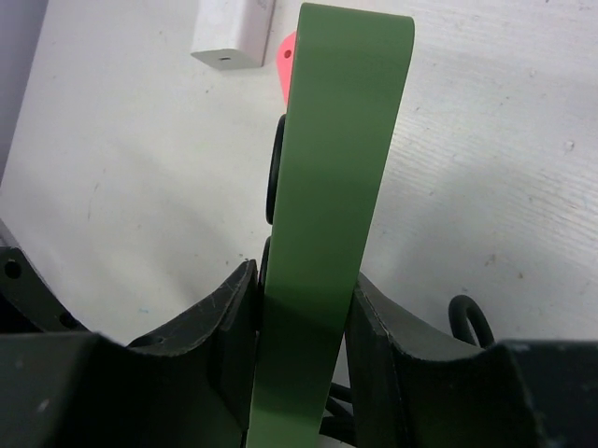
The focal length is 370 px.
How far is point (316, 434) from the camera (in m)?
0.138
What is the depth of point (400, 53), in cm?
8.8
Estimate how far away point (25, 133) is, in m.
0.512
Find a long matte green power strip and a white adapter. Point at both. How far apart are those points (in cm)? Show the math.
Long matte green power strip: at (351, 53), depth ~ 8.8 cm
White adapter: at (231, 27), depth ~ 25.5 cm
Offset across the image ~ 11.8 cm
Depth offset = 25.5 - 8.8 = 16.7 cm
Distance = sqrt(offset across the image**2 + depth offset**2) = sqrt(11.8**2 + 16.7**2) = 20.4 cm
